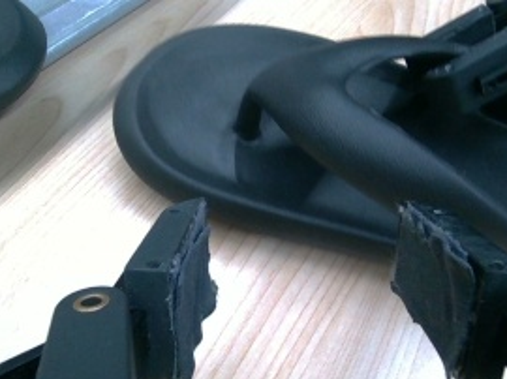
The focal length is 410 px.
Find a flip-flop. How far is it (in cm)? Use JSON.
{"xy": [239, 119], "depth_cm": 18.1}
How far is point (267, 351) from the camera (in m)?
0.17
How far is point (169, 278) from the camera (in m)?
0.07
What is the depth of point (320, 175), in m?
0.19
